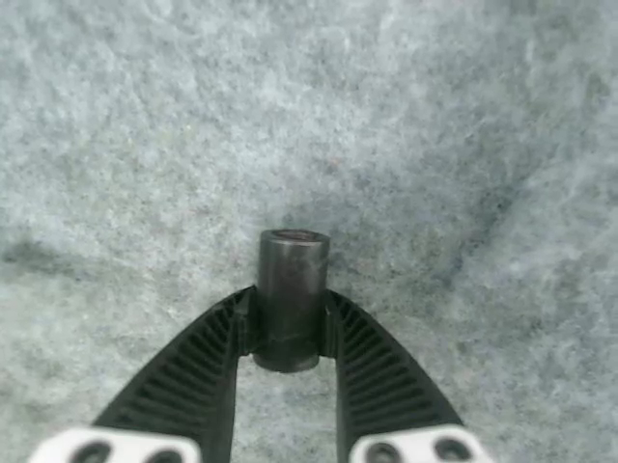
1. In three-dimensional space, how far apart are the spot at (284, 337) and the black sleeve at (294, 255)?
about 0.022 m
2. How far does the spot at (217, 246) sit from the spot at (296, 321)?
about 0.033 m
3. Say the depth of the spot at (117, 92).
about 0.117 m
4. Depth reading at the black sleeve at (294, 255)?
about 0.108 m
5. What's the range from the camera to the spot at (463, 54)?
about 0.117 m
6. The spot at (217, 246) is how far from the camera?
about 0.125 m
